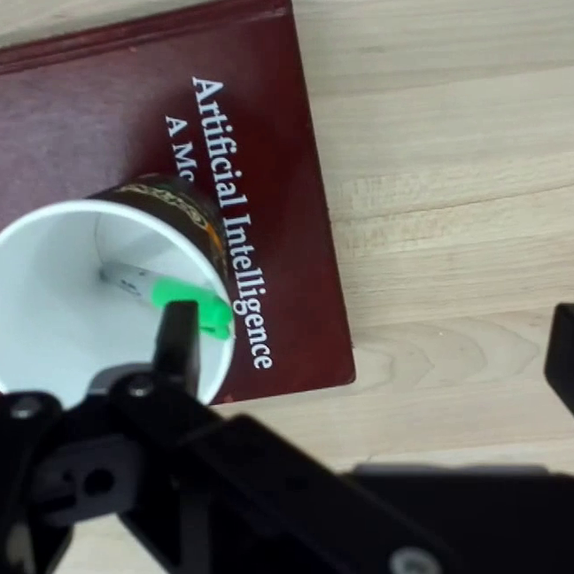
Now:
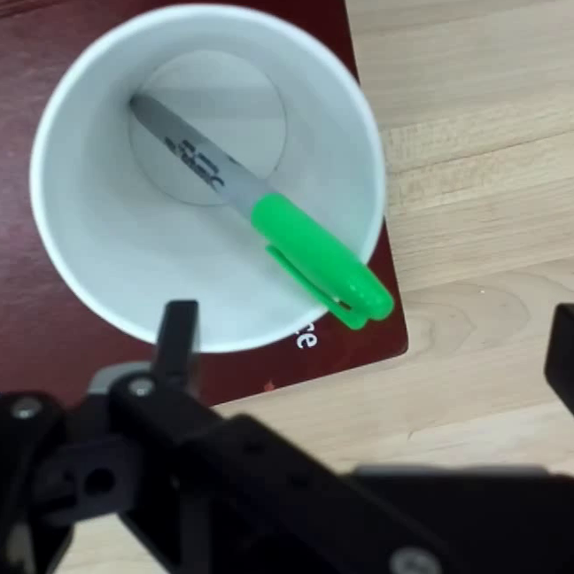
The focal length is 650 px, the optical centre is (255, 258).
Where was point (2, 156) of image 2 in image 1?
[11, 183]
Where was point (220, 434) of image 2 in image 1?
on the gripper
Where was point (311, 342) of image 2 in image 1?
[266, 364]
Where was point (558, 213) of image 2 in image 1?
[516, 267]
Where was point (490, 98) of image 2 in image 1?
[451, 158]
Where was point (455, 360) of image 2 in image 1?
[413, 393]
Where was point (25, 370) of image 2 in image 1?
hidden
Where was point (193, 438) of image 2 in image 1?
on the gripper
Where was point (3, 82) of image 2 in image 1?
[15, 124]
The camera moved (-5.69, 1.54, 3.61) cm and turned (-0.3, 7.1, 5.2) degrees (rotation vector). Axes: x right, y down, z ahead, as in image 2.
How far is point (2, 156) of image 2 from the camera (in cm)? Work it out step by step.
Match in image 1: (11, 183)
Lens distortion: small
Corrected for the turn = (11, 183) rotated by (0.3, -7.1, -5.2) degrees = (-92, 203)
Parallax in x = -92 - 2 = -94 px
Pixels from centre = -92 - 255 = -347 px
Depth = (focal length * move right - pixels from centre * move ahead) / parallax = (650 * (-5.69) - (-347) * 3.61) / (-94) = (-3698.5 - (-1252.67)) / (-94) = -2445.83 / (-94) = 26.0 cm
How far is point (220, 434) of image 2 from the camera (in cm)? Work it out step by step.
Match in image 1: it moves with the camera, so can't triangulate
Depth by eye: about 9.5 cm
